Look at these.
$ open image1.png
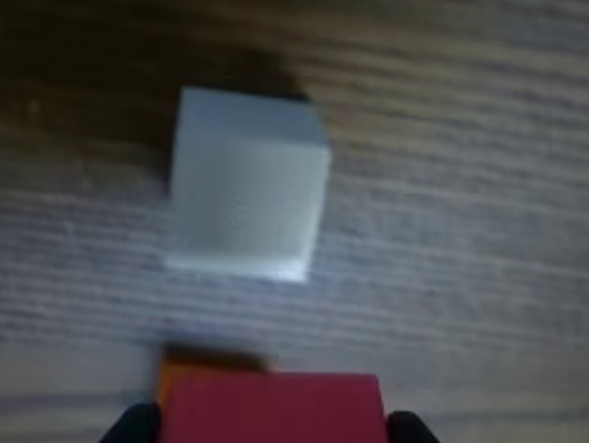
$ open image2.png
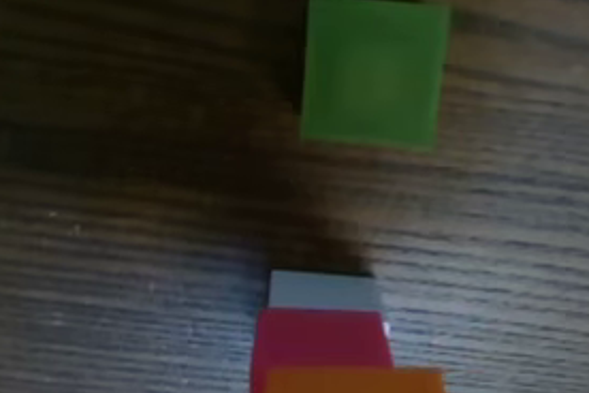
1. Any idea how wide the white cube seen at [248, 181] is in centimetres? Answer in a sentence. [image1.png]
The real width of the white cube seen at [248, 181] is roughly 2.6 cm.
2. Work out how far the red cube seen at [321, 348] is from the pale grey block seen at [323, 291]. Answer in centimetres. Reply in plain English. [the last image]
Straight-line distance, the red cube seen at [321, 348] to the pale grey block seen at [323, 291]: 3.2 cm.
